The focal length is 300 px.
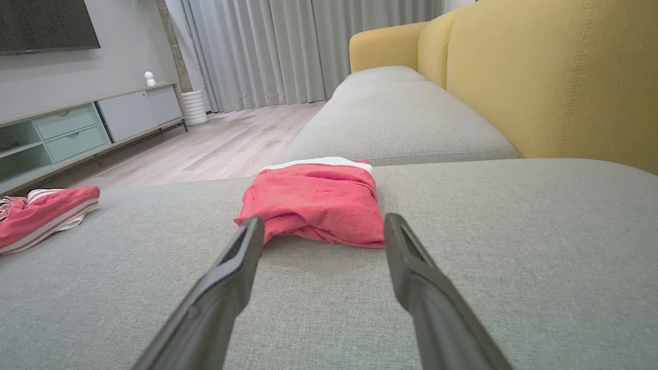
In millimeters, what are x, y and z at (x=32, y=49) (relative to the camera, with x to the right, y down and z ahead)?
(-2030, -935, 1913)

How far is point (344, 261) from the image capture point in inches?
10.59

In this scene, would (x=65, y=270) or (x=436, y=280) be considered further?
(x=65, y=270)

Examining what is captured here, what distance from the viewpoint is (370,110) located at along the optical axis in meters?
0.931

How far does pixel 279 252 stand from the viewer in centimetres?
29.1

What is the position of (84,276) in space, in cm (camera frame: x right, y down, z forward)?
(-26.4, 9.9, 30.0)

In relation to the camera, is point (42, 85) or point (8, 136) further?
point (42, 85)

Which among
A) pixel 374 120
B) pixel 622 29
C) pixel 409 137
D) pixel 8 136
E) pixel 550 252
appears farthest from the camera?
pixel 8 136

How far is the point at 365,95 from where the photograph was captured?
1215mm

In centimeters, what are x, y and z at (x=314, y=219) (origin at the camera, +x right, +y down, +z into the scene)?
(-1.4, 3.1, 26.5)

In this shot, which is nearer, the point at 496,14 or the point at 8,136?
the point at 496,14

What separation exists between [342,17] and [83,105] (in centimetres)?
267.0

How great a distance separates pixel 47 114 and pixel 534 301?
2508 millimetres

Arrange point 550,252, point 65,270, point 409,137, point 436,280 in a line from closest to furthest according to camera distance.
1. point 436,280
2. point 550,252
3. point 65,270
4. point 409,137

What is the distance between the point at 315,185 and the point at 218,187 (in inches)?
10.01

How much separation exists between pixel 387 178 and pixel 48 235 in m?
0.497

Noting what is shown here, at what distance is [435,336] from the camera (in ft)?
0.214

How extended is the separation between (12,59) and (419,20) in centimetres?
354.4

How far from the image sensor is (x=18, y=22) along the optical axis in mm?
1825

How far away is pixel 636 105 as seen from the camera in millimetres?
488

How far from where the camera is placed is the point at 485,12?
946 millimetres

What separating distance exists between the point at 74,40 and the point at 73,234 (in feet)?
8.822

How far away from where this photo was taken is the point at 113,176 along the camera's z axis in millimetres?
1986
